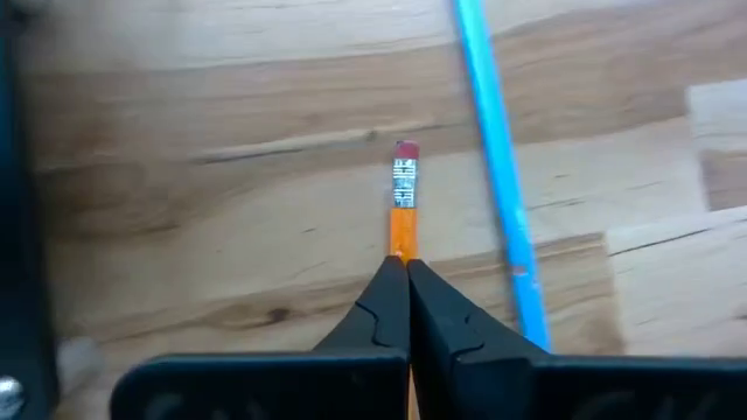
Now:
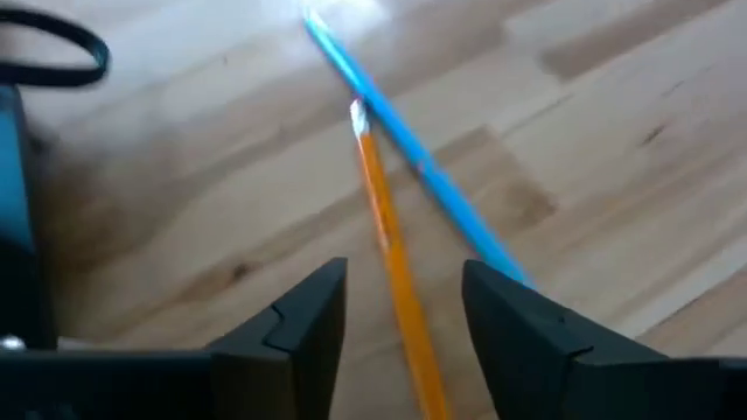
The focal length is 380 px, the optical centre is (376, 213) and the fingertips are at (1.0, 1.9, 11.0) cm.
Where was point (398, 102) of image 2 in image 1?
[524, 156]
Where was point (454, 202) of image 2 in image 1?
[531, 313]
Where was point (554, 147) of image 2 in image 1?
[658, 288]
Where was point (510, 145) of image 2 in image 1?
[616, 268]
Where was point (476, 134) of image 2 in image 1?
[589, 240]
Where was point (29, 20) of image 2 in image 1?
out of view
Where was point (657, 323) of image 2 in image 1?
out of view
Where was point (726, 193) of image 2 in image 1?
out of view
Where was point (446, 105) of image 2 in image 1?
[574, 186]
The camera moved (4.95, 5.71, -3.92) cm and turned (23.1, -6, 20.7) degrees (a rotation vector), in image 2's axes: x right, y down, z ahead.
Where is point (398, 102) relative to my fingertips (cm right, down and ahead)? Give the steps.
In image 1: (524, 156)
Lens distortion: small
Corrected for the turn = (524, 156) rotated by (-23.1, 6, -20.7) degrees = (567, 250)
Disparity in x = 567 - 398 = 169 px
Pixels from centre = 567 - 376 = 191 px
Depth = (focal length * move right - pixels from centre * move ahead) / disparity = (380 * 4.95 - 191 * (-3.92)) / 169 = (1881 - (-748.72)) / 169 = 2629.72 / 169 = 15.6 cm
Right of the camera = (x - centre x) * depth / focal length = (398 - 376) * 15.6 / 380 = 0.9 cm
Down from the camera = (y - centre y) * depth / focal length = (102 - 213) * 15.6 / 380 = -4.6 cm
From the fingertips = (right, down, depth) - fingertips = (0.9, -4.6, 15.6) - (1.0, 1.9, 11.0) = (-0.1, -6.5, 4.6) cm
If I closed now, would that point be between the fingertips? no
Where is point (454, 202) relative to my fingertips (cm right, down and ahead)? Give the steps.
In image 1: (531, 313)
Lens distortion: small
Corrected for the turn = (531, 313) rotated by (-23.1, 6, -20.7) degrees = (678, 423)
Disparity in x = 678 - 454 = 224 px
Pixels from centre = 678 - 376 = 302 px
Depth = (focal length * move right - pixels from centre * move ahead) / disparity = (380 * 4.95 - 302 * (-3.92)) / 224 = (1881 - (-1183.84)) / 224 = 3064.84 / 224 = 13.7 cm
Right of the camera = (x - centre x) * depth / focal length = (454 - 376) * 13.7 / 380 = 2.8 cm
Down from the camera = (y - centre y) * depth / focal length = (202 - 213) * 13.7 / 380 = -0.4 cm
From the fingertips = (right, down, depth) - fingertips = (2.8, -0.4, 13.7) - (1.0, 1.9, 11.0) = (1.8, -2.3, 2.7) cm
If I closed now, would that point be between the fingertips? no
